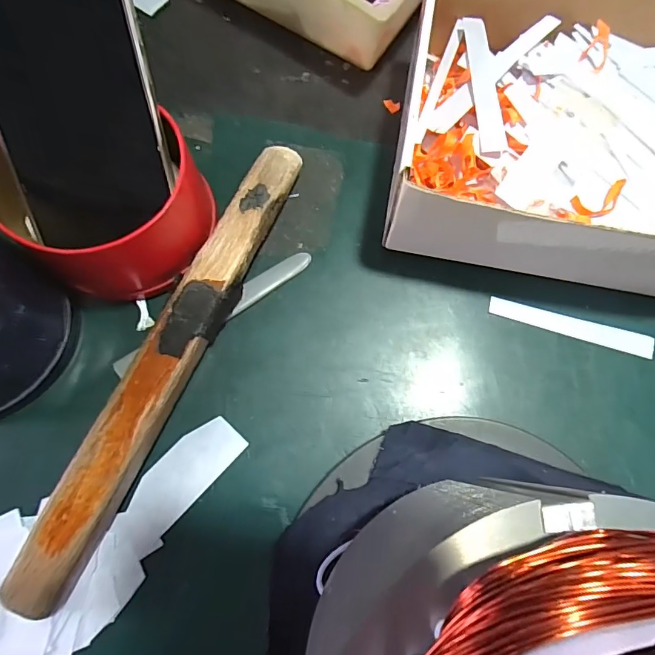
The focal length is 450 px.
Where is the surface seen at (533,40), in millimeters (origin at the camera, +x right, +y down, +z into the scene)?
(133, -185, 268)

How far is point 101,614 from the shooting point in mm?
240

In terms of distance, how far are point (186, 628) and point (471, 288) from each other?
0.810 feet

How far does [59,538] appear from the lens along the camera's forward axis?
0.749 feet

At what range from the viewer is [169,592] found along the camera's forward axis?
0.24m

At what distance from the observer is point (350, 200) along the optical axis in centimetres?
30.6

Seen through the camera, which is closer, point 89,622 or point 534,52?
point 89,622

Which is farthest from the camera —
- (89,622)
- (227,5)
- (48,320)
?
(227,5)

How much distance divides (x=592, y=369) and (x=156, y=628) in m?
0.28

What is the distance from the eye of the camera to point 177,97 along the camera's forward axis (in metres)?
0.33

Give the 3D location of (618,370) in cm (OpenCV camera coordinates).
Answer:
(18.6, 2.7, 26.8)

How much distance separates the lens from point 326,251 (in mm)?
295

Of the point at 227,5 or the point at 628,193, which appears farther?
the point at 227,5

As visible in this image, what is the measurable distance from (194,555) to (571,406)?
0.762 feet

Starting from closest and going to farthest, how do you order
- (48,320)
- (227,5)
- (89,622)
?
1. (89,622)
2. (48,320)
3. (227,5)

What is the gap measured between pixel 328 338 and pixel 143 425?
111 millimetres

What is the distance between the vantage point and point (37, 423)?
272 mm

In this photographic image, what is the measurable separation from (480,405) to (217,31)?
344 mm

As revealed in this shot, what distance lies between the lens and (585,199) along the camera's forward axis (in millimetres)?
250

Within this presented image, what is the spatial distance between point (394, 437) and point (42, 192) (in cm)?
23.6

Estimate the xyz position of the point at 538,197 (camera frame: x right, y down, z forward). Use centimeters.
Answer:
(12.5, -7.6, 24.7)

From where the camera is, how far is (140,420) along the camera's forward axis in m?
0.24

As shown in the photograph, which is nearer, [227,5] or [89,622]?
[89,622]
